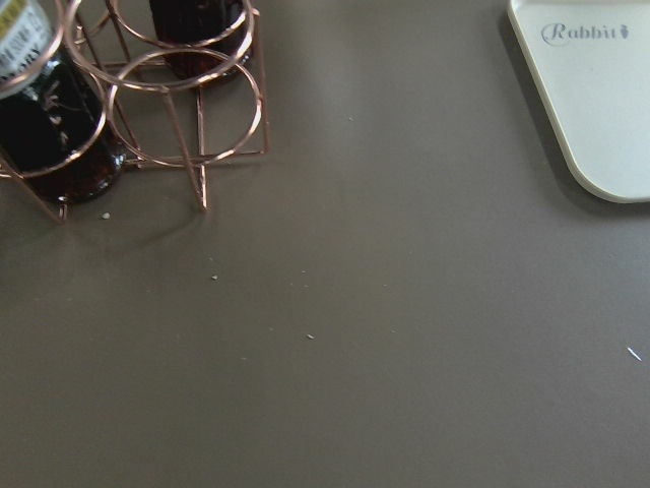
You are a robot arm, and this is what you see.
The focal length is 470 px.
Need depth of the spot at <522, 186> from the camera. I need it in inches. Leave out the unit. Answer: 13.6
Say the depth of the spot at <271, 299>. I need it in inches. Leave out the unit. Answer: 11.5
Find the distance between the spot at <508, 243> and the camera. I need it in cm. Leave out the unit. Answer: 32.4
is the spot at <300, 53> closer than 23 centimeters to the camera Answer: No
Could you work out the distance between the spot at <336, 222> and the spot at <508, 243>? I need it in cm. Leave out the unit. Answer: 11.9
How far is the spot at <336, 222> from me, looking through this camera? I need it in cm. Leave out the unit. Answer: 31.9
